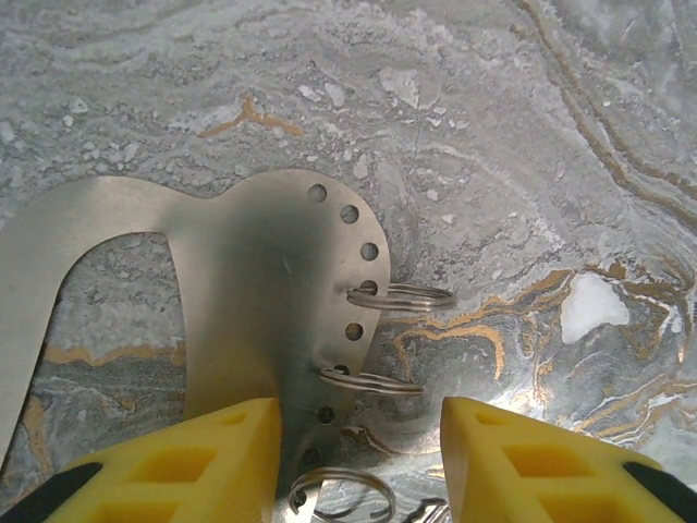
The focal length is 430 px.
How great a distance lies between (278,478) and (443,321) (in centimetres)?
5.4

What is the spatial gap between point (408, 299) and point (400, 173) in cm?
3.0

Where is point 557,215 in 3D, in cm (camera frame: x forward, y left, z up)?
(10.9, -5.2, 1.2)

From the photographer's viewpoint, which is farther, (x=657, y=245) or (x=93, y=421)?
(x=657, y=245)

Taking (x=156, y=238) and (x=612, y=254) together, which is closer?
(x=156, y=238)

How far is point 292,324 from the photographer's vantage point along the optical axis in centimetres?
9.7

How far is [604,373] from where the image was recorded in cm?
11.6

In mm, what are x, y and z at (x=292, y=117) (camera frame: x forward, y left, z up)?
(94, 13, 32)

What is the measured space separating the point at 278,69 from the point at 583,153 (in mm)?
79

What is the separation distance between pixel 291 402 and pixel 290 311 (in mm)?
21

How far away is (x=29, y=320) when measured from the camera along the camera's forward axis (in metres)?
0.085

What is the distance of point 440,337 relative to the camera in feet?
0.343

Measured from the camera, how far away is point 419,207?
101 mm

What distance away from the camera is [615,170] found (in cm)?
11.2

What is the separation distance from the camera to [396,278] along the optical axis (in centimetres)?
10.1

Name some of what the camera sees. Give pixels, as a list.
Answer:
- keyring (376, 301)

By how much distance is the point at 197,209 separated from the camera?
9.1 centimetres
